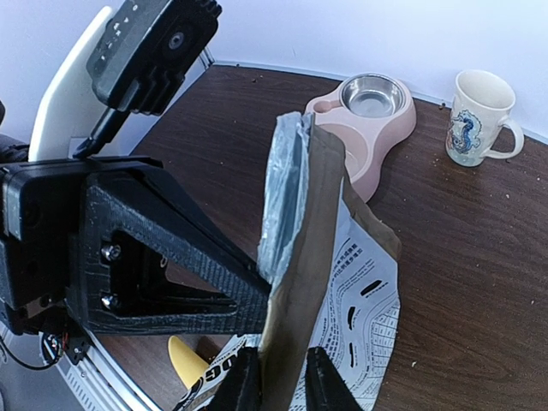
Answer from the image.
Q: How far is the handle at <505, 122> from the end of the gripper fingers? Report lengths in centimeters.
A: 40.1 cm
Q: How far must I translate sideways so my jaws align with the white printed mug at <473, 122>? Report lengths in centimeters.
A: 26.6 cm to the right
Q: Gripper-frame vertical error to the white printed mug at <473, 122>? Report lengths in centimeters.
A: 5.8 cm up
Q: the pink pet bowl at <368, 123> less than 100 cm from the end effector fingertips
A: yes
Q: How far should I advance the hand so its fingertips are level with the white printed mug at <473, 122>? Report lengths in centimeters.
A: 28.5 cm
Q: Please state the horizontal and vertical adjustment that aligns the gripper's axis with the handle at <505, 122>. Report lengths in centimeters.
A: 30.2 cm to the right; 6.8 cm up
